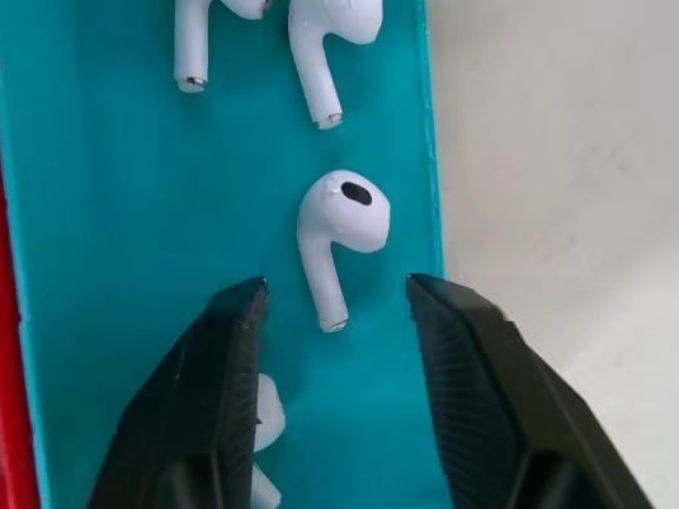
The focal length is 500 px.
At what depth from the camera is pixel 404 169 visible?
11.5 centimetres

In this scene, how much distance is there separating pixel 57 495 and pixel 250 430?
1.38 inches

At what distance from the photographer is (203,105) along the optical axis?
0.106 metres

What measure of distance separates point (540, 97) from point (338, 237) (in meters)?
0.061

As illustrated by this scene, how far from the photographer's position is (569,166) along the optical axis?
12.4 centimetres

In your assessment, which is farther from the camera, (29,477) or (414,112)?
(414,112)

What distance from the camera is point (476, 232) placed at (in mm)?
122

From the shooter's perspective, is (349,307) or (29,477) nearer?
(29,477)

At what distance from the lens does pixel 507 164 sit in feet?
0.398

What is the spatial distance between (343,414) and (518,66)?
8.9 centimetres

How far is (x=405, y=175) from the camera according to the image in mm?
115

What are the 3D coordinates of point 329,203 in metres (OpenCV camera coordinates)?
(-0.002, -0.010, 0.098)

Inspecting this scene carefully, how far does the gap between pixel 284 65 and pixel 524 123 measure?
0.058 metres

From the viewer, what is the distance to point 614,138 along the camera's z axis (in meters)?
0.125

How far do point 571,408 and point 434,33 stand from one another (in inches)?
3.35

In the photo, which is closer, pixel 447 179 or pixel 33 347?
pixel 33 347

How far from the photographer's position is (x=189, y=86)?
10.0cm

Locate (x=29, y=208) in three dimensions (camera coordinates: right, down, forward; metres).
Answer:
(-0.049, -0.007, 0.077)

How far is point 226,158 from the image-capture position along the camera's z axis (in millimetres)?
108

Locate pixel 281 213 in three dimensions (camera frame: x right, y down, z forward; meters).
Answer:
(-0.013, -0.009, 0.111)

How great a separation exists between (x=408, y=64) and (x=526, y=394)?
77 millimetres
